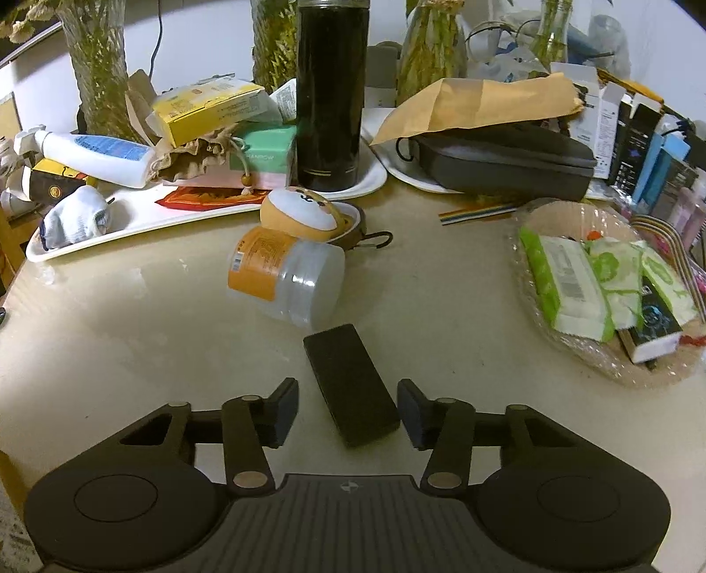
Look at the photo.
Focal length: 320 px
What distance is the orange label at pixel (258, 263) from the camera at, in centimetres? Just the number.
18

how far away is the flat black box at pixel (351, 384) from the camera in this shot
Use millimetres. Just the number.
171

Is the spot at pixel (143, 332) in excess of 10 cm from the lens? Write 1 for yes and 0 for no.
1

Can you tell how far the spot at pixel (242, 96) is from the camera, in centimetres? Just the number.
25

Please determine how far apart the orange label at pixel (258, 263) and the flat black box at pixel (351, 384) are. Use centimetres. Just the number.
8

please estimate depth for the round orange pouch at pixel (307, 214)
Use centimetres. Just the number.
23

